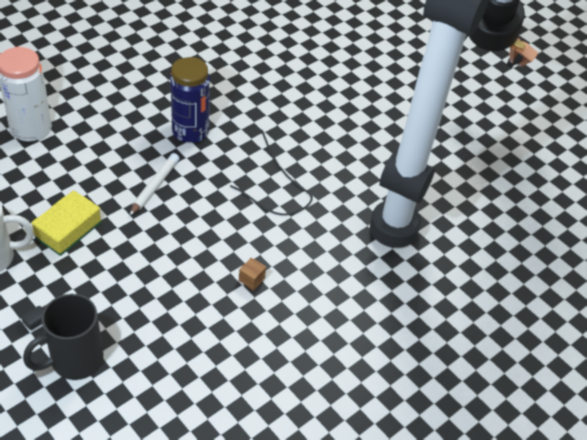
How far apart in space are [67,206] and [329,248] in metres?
0.407

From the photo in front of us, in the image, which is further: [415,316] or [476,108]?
[476,108]

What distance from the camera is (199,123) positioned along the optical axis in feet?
5.011

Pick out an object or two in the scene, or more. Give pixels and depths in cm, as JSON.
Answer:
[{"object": "jar", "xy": [24, 93], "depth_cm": 145.0}, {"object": "marker", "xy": [154, 182], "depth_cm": 148.0}, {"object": "mug", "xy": [5, 238], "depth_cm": 133.8}, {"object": "charger", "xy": [33, 317], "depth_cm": 129.9}]

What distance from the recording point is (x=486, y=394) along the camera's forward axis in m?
1.297

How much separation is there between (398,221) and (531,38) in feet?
2.015

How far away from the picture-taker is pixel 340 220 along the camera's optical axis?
4.854 ft

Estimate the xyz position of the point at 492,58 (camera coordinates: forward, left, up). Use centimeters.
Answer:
(176.9, -38.2, 31.0)

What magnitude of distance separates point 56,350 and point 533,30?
3.750 ft

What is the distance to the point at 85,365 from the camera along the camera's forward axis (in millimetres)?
1240

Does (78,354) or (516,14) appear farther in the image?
(516,14)

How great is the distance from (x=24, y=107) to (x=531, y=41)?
97.2 centimetres

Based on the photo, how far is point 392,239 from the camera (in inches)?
56.40

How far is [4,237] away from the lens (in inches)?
52.38

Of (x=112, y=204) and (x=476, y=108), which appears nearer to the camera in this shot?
(x=112, y=204)

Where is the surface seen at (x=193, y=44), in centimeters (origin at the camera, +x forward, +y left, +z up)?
(172.6, 18.6, 32.8)

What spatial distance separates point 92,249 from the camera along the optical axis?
140.4 cm

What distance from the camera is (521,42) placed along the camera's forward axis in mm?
1465
